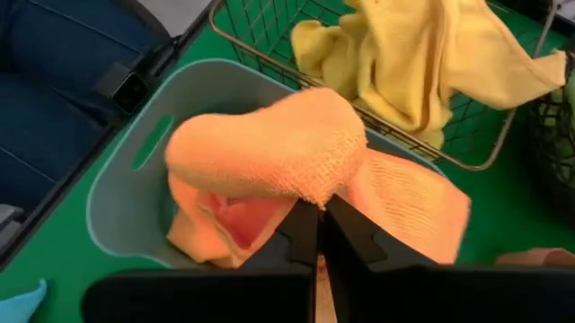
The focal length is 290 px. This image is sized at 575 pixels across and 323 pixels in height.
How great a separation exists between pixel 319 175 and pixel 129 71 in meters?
0.314

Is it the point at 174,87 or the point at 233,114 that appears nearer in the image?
the point at 174,87

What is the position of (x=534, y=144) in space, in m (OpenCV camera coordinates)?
(0.294, -0.021, 0.341)

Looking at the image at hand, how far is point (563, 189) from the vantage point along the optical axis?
1.019 ft

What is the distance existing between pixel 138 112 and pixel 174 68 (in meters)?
0.076

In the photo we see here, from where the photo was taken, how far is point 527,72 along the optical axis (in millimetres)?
231

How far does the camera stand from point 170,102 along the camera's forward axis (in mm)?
266

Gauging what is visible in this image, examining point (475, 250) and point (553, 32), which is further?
point (553, 32)

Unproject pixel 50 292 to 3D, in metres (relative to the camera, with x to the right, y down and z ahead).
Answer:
(-0.256, 0.143, 0.312)

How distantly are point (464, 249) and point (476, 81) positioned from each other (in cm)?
21.0

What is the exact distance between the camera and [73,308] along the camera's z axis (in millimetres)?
310

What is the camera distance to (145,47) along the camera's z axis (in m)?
0.482

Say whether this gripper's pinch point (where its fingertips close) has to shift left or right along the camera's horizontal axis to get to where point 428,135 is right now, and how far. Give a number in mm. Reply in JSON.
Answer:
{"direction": "right", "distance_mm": 124}

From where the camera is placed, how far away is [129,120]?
0.366 m

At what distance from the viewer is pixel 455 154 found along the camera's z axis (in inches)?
15.04

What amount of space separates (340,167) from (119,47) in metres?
0.514

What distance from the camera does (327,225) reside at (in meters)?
0.089

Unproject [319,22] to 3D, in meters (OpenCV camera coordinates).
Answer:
(0.045, -0.188, 0.389)

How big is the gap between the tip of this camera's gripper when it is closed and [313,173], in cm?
2.0

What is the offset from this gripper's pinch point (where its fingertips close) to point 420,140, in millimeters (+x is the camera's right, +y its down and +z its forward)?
(106, -37, 143)

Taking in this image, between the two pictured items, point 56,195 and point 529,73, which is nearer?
point 529,73

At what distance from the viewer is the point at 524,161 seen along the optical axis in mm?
382

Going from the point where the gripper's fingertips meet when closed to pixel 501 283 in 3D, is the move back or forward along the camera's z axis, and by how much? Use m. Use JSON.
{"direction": "back", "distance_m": 0.076}

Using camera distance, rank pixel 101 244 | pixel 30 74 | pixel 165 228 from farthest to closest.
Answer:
pixel 30 74
pixel 165 228
pixel 101 244

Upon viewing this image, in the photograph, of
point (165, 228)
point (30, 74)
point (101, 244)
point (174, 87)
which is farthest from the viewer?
point (30, 74)

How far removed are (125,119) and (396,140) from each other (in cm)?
32.0

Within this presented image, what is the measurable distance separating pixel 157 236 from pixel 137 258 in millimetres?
50
